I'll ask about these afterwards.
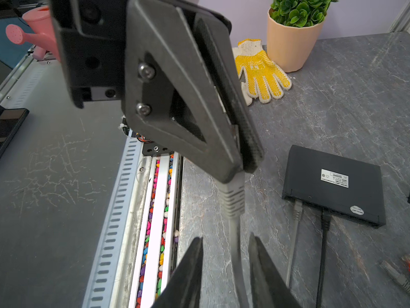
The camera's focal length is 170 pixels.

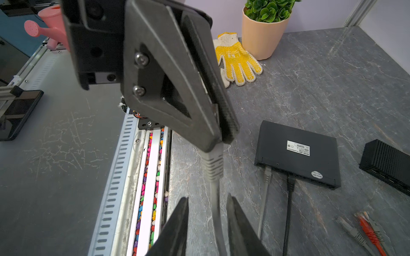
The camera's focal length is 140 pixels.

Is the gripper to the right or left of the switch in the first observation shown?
left
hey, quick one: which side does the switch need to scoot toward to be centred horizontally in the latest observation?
left
